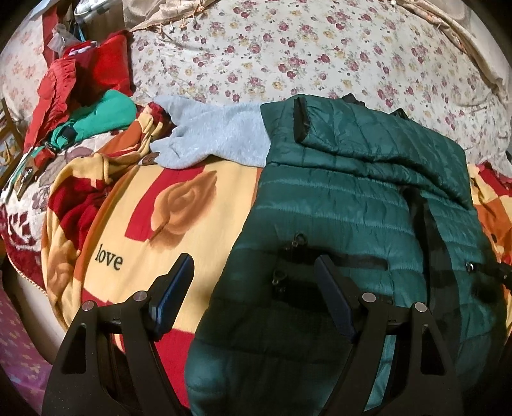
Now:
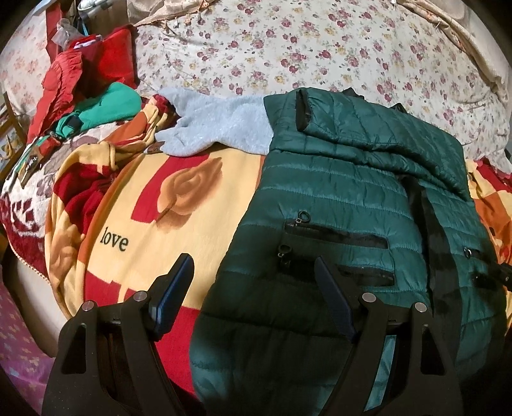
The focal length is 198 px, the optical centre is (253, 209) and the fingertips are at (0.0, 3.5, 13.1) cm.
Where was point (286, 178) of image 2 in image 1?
[283, 195]
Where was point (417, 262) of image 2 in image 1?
[417, 283]
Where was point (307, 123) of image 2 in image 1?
[306, 134]
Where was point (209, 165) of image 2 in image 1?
[204, 179]
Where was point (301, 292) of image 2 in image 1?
[296, 320]
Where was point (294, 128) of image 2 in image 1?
[292, 139]
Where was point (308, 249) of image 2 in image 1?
[303, 275]
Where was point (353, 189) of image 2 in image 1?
[353, 206]
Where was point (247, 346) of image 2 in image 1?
[241, 372]
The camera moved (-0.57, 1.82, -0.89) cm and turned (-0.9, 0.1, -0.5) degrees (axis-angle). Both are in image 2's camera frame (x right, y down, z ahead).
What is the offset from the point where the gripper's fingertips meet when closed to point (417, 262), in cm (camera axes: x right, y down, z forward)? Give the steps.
Match in image 1: (417, 283)
Lens distortion: too large to triangulate
Estimated depth ~ 14.5 cm
Right of the camera ~ 16.7 cm
Down from the camera ~ 5.4 cm
Offset = (right, down, depth) - fingertips = (16.7, 5.4, 14.5) - (0.0, 3.5, 13.1) = (16.7, 1.9, 1.4) cm
Would closing now pinch that exact spot? no
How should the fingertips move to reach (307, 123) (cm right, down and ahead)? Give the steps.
Match in image 1: (306, 134)
Lens distortion: small
Corrected for the turn = (306, 134) rotated by (0.9, -0.1, 0.5) degrees = (307, 131)
Parallax in y = 131 - 123 = 8 px, too small to triangulate
Estimated depth ~ 26.6 cm
Right of the camera ~ 8.0 cm
Down from the camera ~ -12.8 cm
Offset = (right, down, depth) - fingertips = (8.0, -12.8, 26.6) - (0.0, 3.5, 13.1) = (8.0, -16.3, 13.5) cm
Would closing now pinch that exact spot? no
